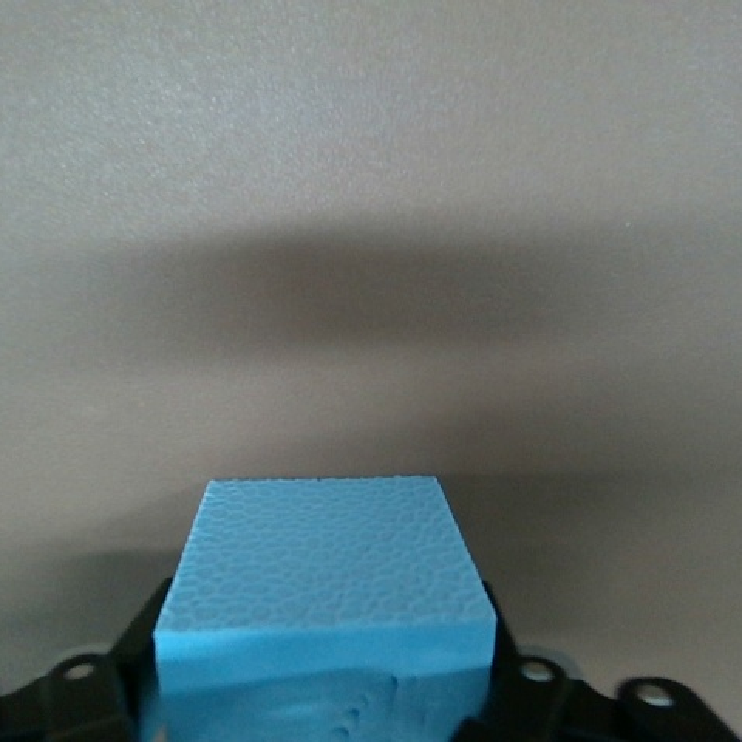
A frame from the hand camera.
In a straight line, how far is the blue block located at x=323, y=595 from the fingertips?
Close to 5.5 cm.
